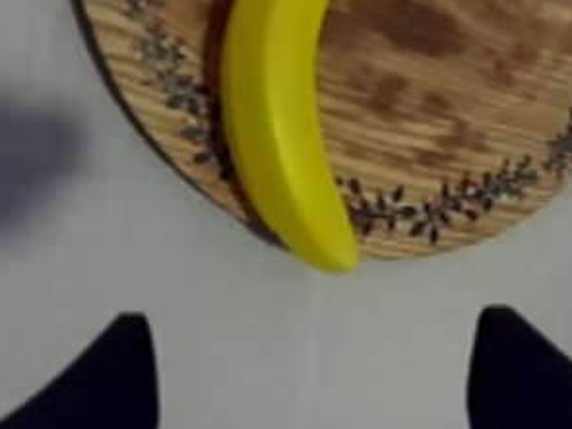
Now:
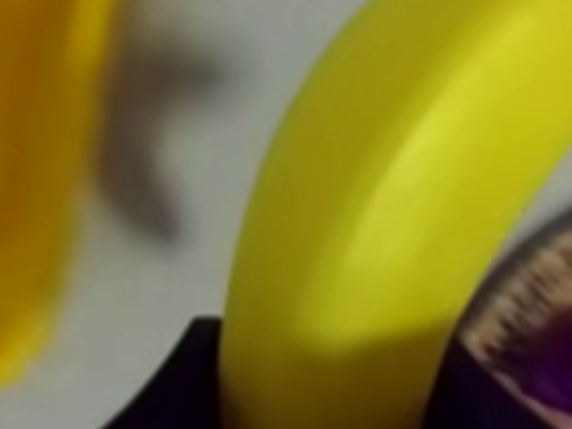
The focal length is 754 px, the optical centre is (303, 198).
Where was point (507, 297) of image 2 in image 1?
out of view
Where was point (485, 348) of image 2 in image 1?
out of view
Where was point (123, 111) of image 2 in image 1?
out of view
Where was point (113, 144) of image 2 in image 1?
out of view
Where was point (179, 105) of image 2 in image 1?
out of view
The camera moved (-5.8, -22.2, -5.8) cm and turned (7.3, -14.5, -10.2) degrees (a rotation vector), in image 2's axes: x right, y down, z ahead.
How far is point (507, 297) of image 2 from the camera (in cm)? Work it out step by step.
In image 1: out of view, so can't triangulate
Depth ≈ 34.5 cm
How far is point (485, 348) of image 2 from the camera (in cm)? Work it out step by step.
In image 1: out of view, so can't triangulate
Depth ≈ 34.6 cm
